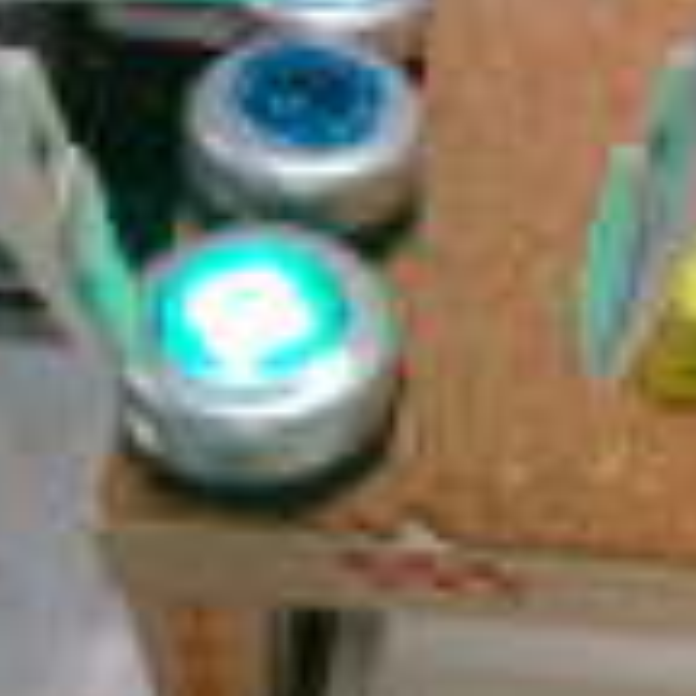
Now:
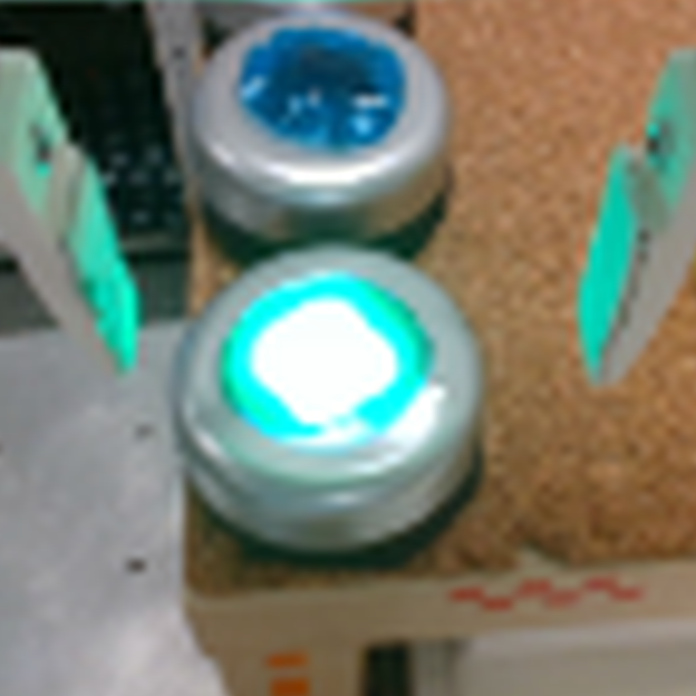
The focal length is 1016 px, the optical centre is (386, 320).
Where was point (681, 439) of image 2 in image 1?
[583, 452]
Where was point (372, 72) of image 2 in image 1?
[355, 86]
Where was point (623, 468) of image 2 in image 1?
[523, 468]
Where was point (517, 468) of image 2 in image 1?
[423, 453]
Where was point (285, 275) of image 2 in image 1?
[235, 239]
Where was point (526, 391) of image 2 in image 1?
[450, 389]
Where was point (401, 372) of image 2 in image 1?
[314, 331]
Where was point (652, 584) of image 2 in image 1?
[533, 581]
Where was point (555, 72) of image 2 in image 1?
[546, 128]
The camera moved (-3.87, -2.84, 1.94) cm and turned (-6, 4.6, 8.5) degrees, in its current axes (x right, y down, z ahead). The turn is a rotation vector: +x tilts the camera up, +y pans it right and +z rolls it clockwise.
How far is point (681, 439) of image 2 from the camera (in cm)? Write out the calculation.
In image 1: (583, 452)
Lens distortion: small
With the camera's turn undone = (583, 452) rotated by (6, -4.6, -8.5) degrees = (508, 320)
Disparity in x = 508 − 681 = -173 px
Pixels from centre = 508 − 386 = 122 px
Depth = (focal length × move right − pixels from centre × move ahead) / disparity = (1016 × (-3.87) − 122 × 1.94) / (-173) = (-3931.92 − 236.68) / (-173) = -4168.6 / (-173) = 24.1 cm
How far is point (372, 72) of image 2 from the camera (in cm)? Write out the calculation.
In image 1: (355, 86)
Lens distortion: small
With the camera's turn undone = (355, 86) rotated by (6, -4.6, -8.5) degrees = (227, -17)
Disparity in x = 227 − 372 = -145 px
Pixels from centre = 227 − 386 = -159 px
Depth = (focal length × move right − pixels from centre × move ahead) / disparity = (1016 × (-3.87) − (-159) × 1.94) / (-145) = (-3931.92 − (-308.46)) / (-145) = -3623.46 / (-145) = 25.0 cm
